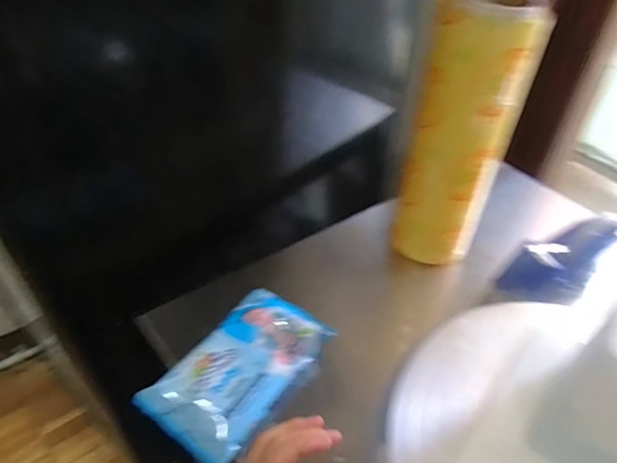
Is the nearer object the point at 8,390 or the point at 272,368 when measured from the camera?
the point at 272,368

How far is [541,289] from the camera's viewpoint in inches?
19.98

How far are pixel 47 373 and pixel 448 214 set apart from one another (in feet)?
4.03

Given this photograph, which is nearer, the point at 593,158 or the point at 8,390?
the point at 8,390

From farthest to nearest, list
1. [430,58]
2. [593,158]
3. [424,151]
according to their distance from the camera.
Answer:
[593,158] > [424,151] > [430,58]

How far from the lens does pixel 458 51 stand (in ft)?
1.56

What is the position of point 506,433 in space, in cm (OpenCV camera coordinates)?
(13.5, 13.7, 28.6)

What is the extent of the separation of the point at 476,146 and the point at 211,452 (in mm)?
418

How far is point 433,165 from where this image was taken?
549mm

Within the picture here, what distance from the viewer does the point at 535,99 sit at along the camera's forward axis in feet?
2.87

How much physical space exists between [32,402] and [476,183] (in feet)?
4.18

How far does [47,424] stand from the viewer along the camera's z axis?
1.22 metres

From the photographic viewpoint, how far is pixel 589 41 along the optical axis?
79.2 centimetres

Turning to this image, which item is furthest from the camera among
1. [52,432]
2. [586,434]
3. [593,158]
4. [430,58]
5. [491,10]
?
[593,158]

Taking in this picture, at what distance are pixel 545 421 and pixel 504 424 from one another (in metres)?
0.03

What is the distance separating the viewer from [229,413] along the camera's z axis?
1.390 feet

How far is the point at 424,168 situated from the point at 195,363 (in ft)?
1.12

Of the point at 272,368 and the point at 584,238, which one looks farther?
the point at 584,238

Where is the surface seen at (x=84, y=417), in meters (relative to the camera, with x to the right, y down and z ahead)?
(-0.571, 0.488, 1.217)

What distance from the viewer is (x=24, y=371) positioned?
1.31 metres

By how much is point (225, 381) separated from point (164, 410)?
6.0 centimetres

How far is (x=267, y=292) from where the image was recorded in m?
0.54

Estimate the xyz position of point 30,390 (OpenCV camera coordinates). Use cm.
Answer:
(-73.4, 43.3, 128.3)
